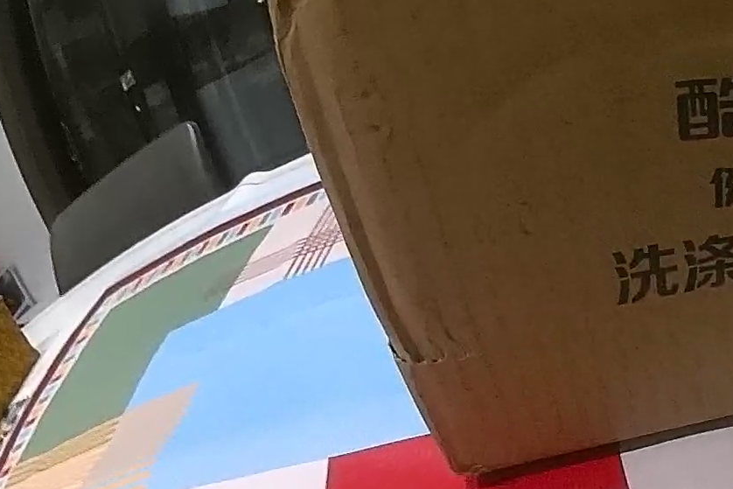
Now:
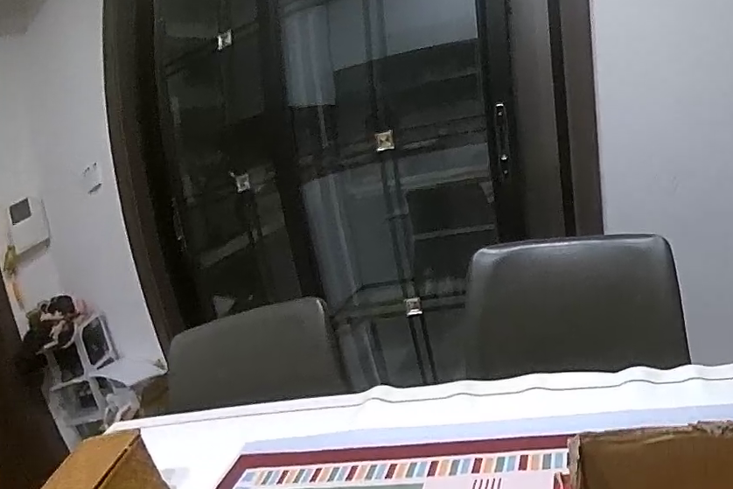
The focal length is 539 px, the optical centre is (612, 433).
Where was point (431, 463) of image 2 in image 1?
[287, 205]
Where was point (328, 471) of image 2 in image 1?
[181, 257]
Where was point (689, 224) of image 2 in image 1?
hidden
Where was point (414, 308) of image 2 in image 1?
hidden
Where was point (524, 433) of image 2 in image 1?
hidden
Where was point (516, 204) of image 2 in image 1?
hidden
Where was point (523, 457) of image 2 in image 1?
hidden
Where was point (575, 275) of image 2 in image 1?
hidden
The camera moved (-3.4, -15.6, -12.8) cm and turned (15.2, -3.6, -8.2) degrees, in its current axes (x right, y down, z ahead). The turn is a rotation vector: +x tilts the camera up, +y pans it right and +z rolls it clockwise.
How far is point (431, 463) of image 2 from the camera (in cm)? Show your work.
Same point in image 1: (287, 205)
Lens distortion: too large to triangulate
Depth by eye ≈ 55.4 cm
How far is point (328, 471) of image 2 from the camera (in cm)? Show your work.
Same point in image 1: (181, 257)
Lens distortion: too large to triangulate
Depth by eye ≈ 54.9 cm
